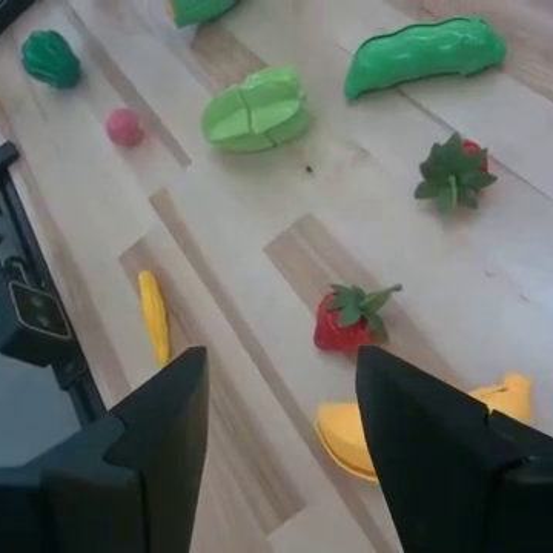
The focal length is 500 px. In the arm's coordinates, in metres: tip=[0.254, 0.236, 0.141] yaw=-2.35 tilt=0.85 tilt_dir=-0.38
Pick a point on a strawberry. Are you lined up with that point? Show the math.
Strawberry: at (349, 329)
Going straight down, the gripper lands at: (393, 436)
Error right in the picture ≈ -0.012 m
Error up in the picture ≈ 0.047 m
Picture right, in the arm's axes = (cos(yaw), sin(yaw)) = (cos(-2.35), sin(-2.35)) = (-0.703, -0.711)
Picture up, in the arm's axes = (-sin(yaw), cos(yaw)) = (0.711, -0.703)
Move = error right × picture right + error up × picture up = -0.012 × (-0.703, -0.711) + 0.047 × (0.711, -0.703) = (0.042, -0.025) m
Goal = tip + move = (0.254, 0.236) + (0.042, -0.025) = (0.296, 0.211) m
Length of the move = √(0.042² + (-0.025)²) = 0.049 m
Lined up (within 0.02 m)? 0.049 ≥ 0.02, so no
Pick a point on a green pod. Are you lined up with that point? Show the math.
Green pod: at (447, 46)
Going straight down, the gripper lands at: (393, 436)
Error right in the picture ≈ 0.059 m
Error up in the picture ≈ 0.213 m
Picture right, in the arm's axes = (cos(yaw), sin(yaw)) = (cos(-2.35), sin(-2.35)) = (-0.703, -0.711)
Picture up, in the arm's axes = (-sin(yaw), cos(yaw)) = (0.711, -0.703)
Move = error right × picture right + error up × picture up = 0.059 × (-0.703, -0.711) + 0.213 × (0.711, -0.703) = (0.110, -0.192) m
Goal = tip + move = (0.254, 0.236) + (0.110, -0.192) = (0.364, 0.044) m
Length of the move = √(0.110² + (-0.192)²) = 0.221 m
Lined up (within 0.02 m)? 0.221 ≥ 0.02, so no
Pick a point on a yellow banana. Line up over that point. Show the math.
Yellow banana: at (154, 312)
Going straight down, the gripper lands at: (393, 436)
Error right in the picture ≈ -0.138 m
Error up in the picture ≈ 0.081 m
Picture right, in the arm's axes = (cos(yaw), sin(yaw)) = (cos(-2.35), sin(-2.35)) = (-0.703, -0.711)
Picture up, in the arm's axes = (-sin(yaw), cos(yaw)) = (0.711, -0.703)
Move = error right × picture right + error up × picture up = -0.138 × (-0.703, -0.711) + 0.081 × (0.711, -0.703) = (0.155, 0.041) m
Goal = tip + move = (0.254, 0.236) + (0.155, 0.041) = (0.409, 0.277) m
Length of the move = √(0.155² + 0.041²) = 0.160 m
Already lined up (within 0.02 m)? 0.160 ≥ 0.02, so no
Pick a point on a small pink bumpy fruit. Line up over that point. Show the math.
Small pink bumpy fruit: at (123, 129)
Going straight down, the gripper lands at: (393, 436)
Error right in the picture ≈ -0.175 m
Error up in the picture ≈ 0.236 m
Picture right, in the arm's axes = (cos(yaw), sin(yaw)) = (cos(-2.35), sin(-2.35)) = (-0.703, -0.711)
Picture up, in the arm's axes = (-sin(yaw), cos(yaw)) = (0.711, -0.703)
Move = error right × picture right + error up × picture up = -0.175 × (-0.703, -0.711) + 0.236 × (0.711, -0.703) = (0.291, -0.041) m
Goal = tip + move = (0.254, 0.236) + (0.291, -0.041) = (0.545, 0.195) m
Length of the move = √(0.291² + (-0.041)²) = 0.294 m
Already lined up (within 0.02 m)? 0.294 ≥ 0.02, so no
